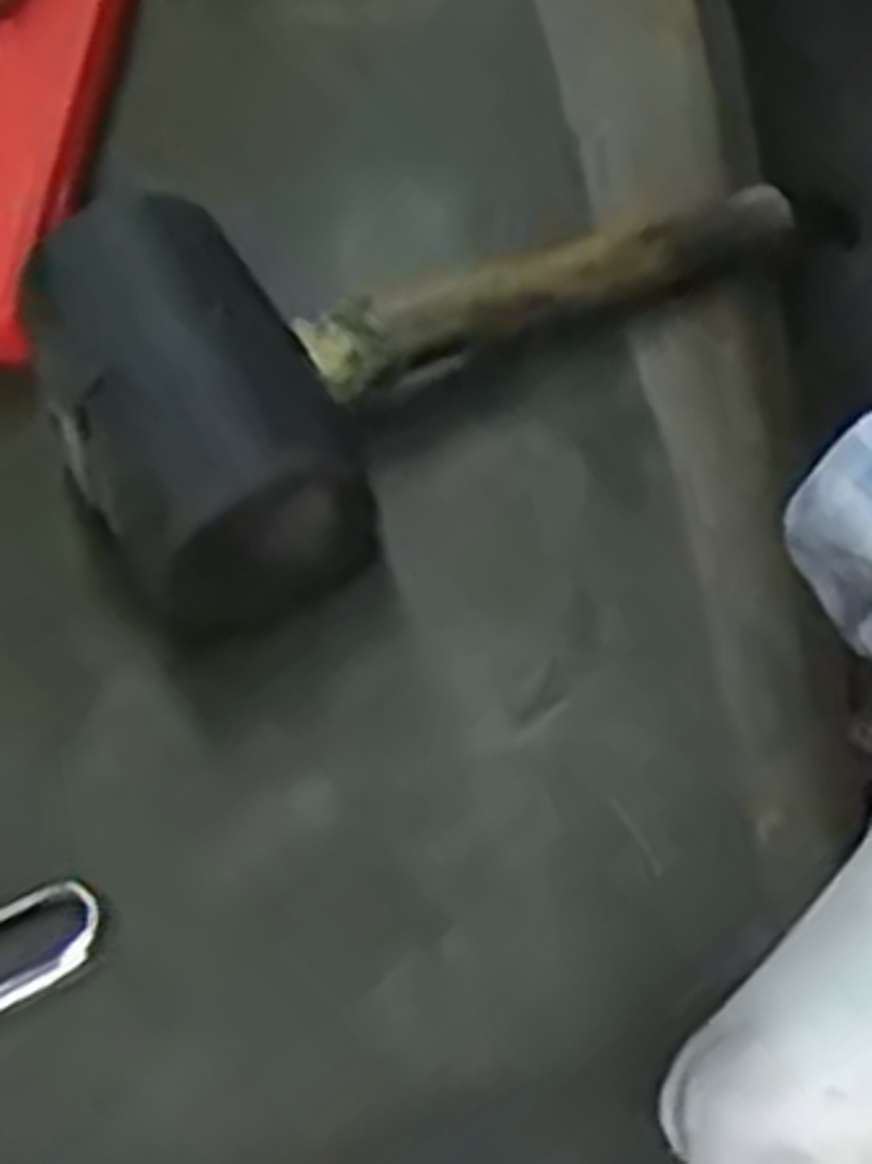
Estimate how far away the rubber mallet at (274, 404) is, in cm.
55.2
